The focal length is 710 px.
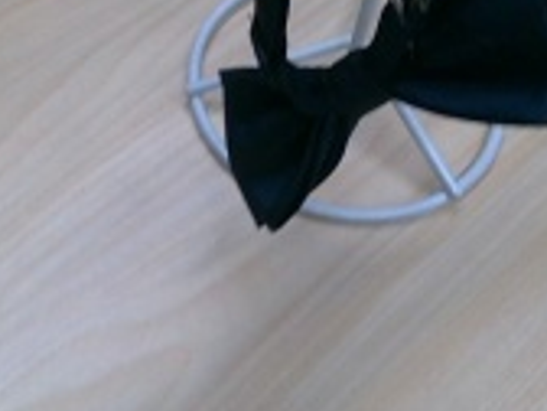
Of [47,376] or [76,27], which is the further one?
[76,27]

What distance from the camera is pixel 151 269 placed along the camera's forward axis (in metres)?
0.259

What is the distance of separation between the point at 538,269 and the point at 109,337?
164mm

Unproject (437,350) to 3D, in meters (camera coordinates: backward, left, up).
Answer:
(-0.259, -0.057, -0.051)

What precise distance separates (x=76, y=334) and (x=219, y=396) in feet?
0.178

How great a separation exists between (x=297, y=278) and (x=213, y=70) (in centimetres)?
10.4

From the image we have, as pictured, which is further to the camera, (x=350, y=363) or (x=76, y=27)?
(x=76, y=27)

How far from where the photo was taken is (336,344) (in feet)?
0.835

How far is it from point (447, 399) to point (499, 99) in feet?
0.410

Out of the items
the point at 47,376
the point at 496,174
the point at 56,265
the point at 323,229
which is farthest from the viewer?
the point at 496,174

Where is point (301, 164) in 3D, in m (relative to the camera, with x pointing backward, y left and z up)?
(-0.196, -0.007, 0.011)

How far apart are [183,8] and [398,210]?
0.138 metres

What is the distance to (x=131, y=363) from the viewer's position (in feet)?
0.788

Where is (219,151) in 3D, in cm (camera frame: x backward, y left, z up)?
(-28.4, 2.2, 2.2)

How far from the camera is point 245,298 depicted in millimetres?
258

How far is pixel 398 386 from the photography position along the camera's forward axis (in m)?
0.250

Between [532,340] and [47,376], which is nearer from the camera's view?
[47,376]

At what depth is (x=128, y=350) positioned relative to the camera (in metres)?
0.242

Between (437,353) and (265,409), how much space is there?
6.5cm

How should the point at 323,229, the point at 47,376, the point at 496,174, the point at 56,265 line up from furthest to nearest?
1. the point at 496,174
2. the point at 323,229
3. the point at 56,265
4. the point at 47,376

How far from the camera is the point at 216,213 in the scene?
274 millimetres

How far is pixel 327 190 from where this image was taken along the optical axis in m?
0.286

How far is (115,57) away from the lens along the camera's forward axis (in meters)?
0.307
